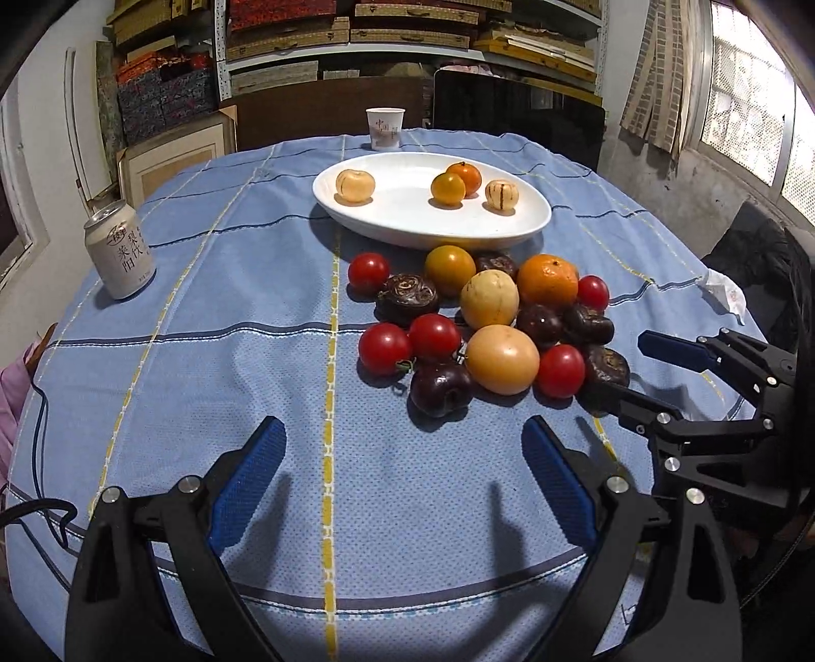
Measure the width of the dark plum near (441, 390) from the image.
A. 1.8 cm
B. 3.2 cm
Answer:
B.
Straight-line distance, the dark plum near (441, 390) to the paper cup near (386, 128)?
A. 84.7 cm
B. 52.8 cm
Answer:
B.
